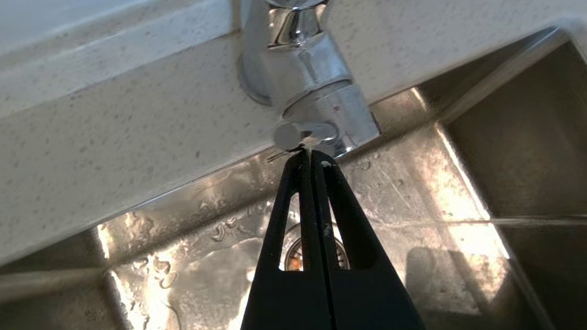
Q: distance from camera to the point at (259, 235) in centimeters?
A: 42.9
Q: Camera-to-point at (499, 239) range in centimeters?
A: 46.8
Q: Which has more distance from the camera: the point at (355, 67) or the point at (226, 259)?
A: point at (226, 259)
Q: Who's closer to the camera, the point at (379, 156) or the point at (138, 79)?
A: point at (138, 79)
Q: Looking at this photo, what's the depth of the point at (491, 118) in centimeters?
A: 41.3
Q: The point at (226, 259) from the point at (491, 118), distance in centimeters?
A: 34.3
